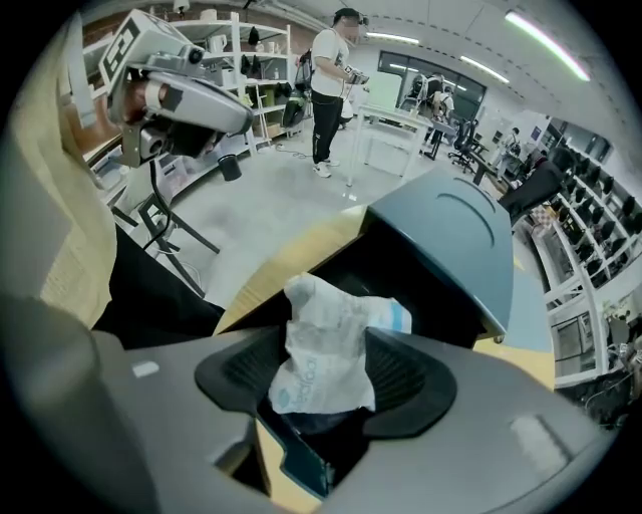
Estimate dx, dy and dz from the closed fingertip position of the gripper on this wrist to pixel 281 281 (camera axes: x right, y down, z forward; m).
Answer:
(-0.036, -0.025, 0.041)

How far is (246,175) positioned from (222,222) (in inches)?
31.94

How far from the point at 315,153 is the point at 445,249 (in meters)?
1.799

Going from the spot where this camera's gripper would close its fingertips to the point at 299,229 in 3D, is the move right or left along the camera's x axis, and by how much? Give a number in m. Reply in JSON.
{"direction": "left", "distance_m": 0.182}

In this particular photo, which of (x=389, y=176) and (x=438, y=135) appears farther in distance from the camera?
(x=438, y=135)

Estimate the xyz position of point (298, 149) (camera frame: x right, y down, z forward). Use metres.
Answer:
(-0.394, -1.617, 2.057)

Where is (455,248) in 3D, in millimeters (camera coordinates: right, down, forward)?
(105, -4, 98)

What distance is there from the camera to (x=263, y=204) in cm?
129.6

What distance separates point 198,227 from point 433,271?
1.601 metres

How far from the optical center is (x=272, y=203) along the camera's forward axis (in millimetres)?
1307

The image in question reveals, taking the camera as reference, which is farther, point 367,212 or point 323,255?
point 323,255

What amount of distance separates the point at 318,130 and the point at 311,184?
562 millimetres

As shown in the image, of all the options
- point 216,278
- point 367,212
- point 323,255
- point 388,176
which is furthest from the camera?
point 388,176

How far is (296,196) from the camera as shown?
137.0 centimetres

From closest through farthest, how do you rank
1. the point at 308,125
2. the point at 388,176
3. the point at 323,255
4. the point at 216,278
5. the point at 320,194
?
the point at 323,255, the point at 216,278, the point at 320,194, the point at 388,176, the point at 308,125

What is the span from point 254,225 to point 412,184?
3.982ft

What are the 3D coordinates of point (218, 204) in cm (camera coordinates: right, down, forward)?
(-105.4, -49.0, 129.1)

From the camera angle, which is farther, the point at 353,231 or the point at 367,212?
the point at 353,231

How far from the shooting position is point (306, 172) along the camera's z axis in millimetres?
1638

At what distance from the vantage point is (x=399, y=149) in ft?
5.030

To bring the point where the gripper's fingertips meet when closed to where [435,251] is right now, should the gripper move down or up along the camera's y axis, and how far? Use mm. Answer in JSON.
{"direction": "up", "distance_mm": 54}

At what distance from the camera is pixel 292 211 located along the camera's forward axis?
1255mm

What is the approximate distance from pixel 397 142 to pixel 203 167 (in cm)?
207.9

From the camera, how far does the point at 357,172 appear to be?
1.692 m

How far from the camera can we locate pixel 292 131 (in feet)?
7.952

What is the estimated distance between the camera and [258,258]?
98.7 centimetres

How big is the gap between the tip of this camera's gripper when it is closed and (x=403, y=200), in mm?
131
